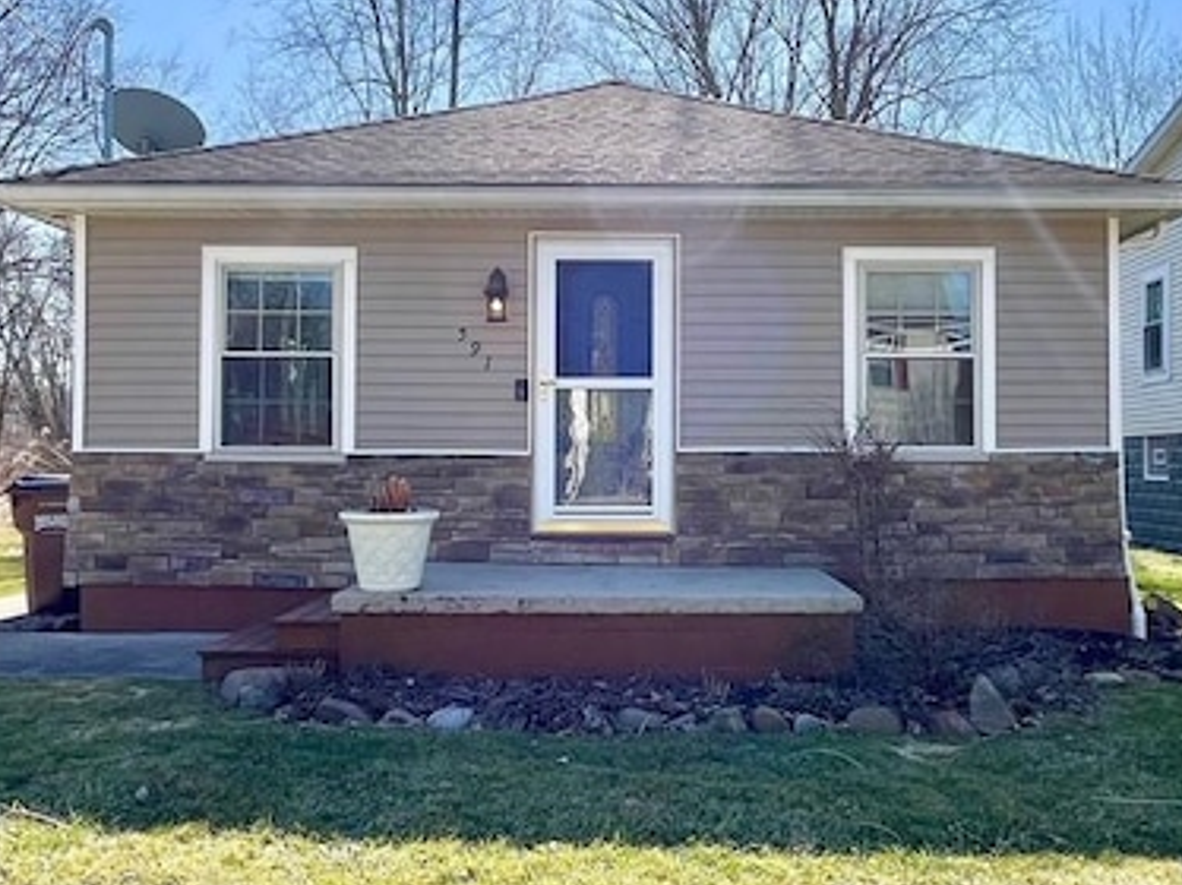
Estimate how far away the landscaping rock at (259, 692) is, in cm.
500.4
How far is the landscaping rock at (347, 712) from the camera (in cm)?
481.8
